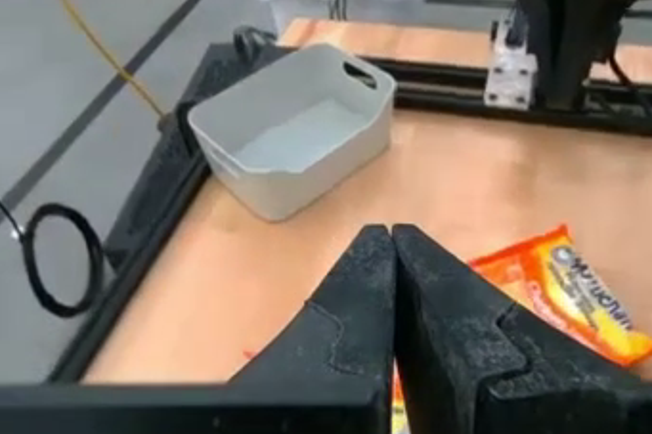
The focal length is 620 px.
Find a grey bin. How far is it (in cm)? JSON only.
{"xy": [293, 127], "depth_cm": 72.0}
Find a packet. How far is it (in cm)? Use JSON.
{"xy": [536, 270], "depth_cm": 51.4}
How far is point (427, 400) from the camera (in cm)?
8.1
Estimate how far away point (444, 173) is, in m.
0.653
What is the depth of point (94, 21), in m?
2.643
